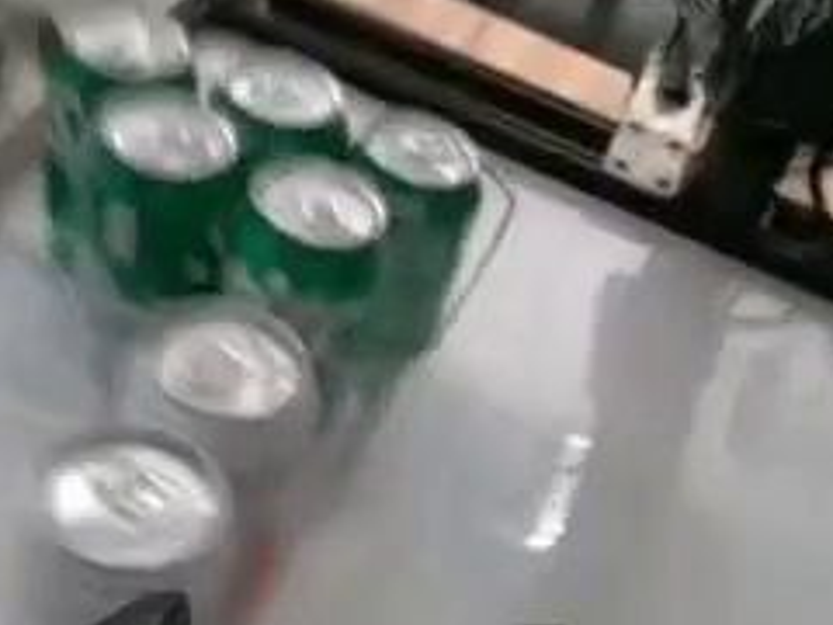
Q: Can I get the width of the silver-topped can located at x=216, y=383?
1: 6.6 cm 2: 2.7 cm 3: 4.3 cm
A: 1
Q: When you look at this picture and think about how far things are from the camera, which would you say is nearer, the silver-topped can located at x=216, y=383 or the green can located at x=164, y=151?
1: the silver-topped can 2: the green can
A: 1
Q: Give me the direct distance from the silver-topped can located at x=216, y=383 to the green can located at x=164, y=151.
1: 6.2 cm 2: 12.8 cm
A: 2
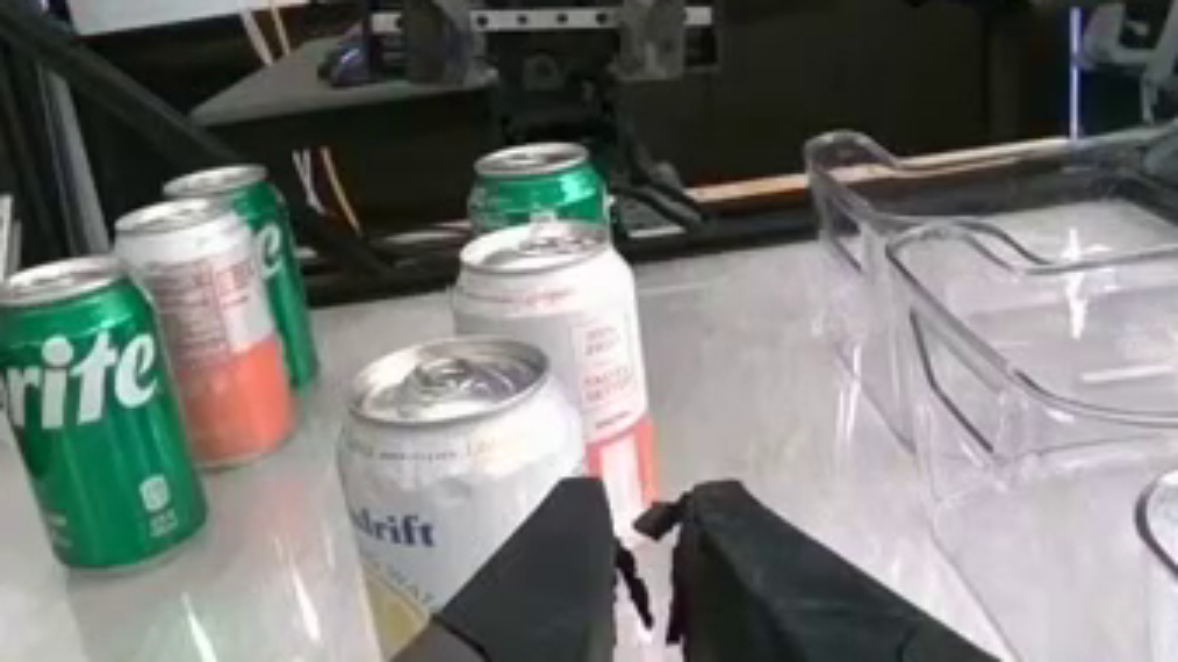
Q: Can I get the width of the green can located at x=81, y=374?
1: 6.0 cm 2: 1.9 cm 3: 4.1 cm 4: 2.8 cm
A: 1
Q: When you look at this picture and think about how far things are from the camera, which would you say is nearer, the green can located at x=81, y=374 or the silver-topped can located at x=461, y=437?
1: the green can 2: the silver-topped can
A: 2
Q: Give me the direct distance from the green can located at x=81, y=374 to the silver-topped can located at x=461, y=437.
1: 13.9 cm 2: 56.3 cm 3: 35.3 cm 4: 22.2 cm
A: 4
